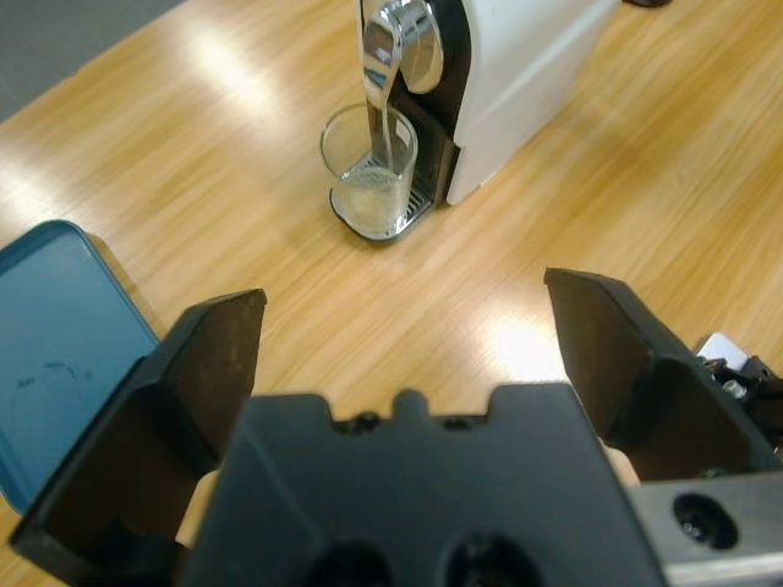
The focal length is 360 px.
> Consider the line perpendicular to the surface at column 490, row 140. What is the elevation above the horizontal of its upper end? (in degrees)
0
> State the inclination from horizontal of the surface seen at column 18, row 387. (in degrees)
0
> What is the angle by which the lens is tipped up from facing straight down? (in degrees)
17
